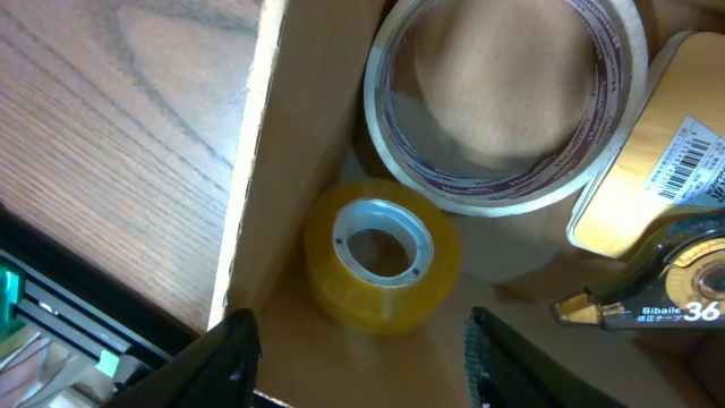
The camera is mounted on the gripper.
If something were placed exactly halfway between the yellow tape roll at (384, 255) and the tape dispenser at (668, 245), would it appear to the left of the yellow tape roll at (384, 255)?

no

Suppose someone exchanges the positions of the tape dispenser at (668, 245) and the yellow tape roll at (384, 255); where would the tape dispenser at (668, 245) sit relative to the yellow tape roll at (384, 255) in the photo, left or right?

left

